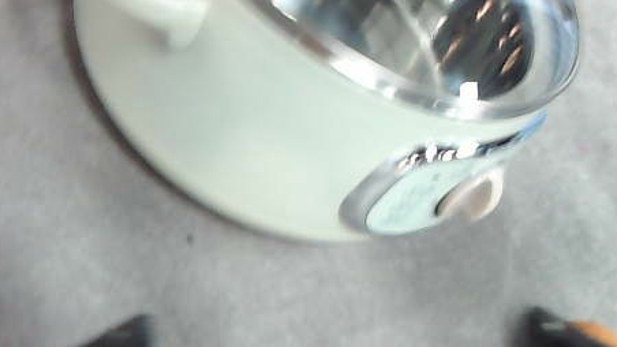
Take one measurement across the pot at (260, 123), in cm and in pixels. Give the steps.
Real size: about 24.4 cm
Edges: (82, 59), (578, 59)
Size in pixels = 578 - 82 = 496 px
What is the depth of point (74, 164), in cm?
30.9
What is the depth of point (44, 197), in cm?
29.4
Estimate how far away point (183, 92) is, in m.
0.258
